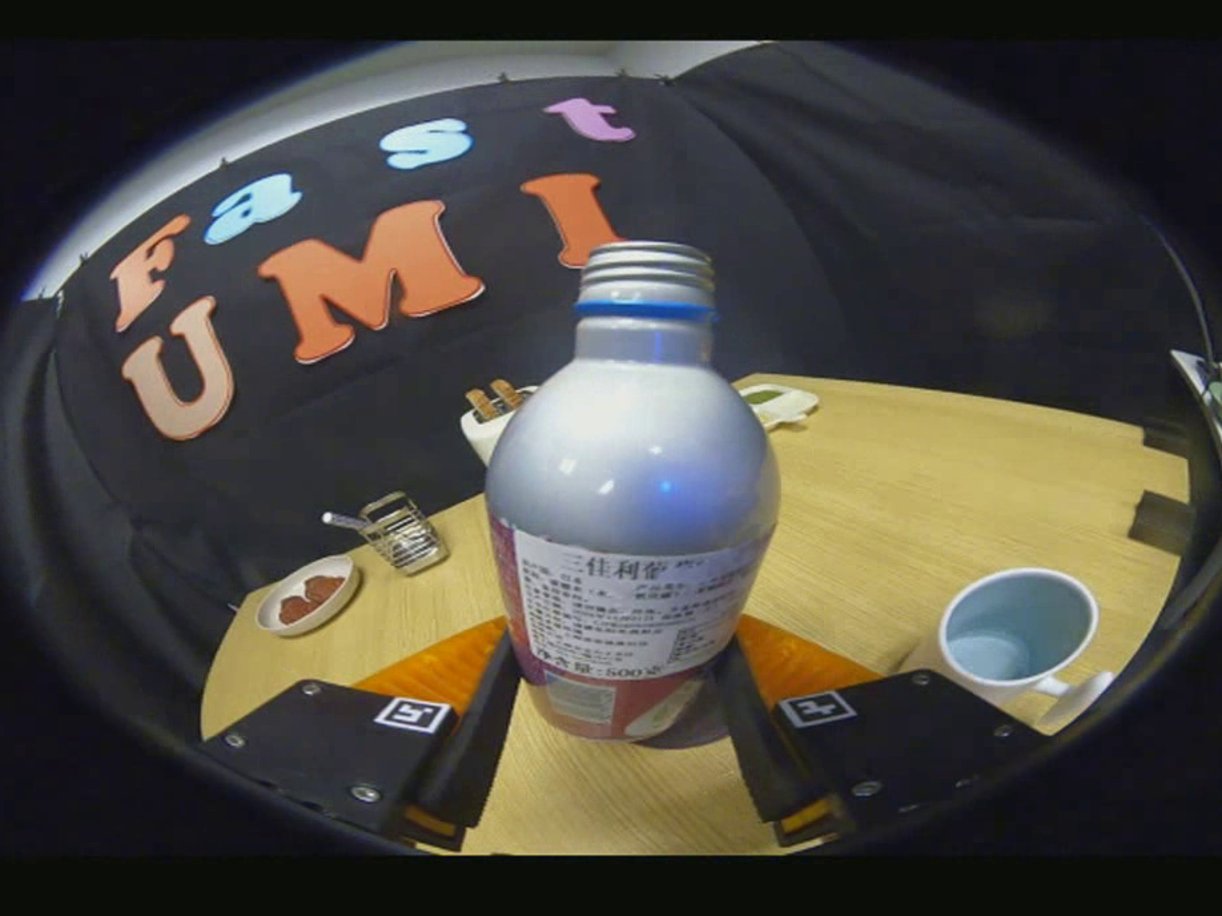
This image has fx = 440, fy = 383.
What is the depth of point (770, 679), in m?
0.091
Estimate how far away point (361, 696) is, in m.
0.075
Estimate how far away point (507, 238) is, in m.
0.529
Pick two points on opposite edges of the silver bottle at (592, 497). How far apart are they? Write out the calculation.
Real size ≈ 6.1 cm
Edges: (488, 516), (777, 465)
Size in pixels = √((777 − 488)² + (516 − 465)²) = 293 px
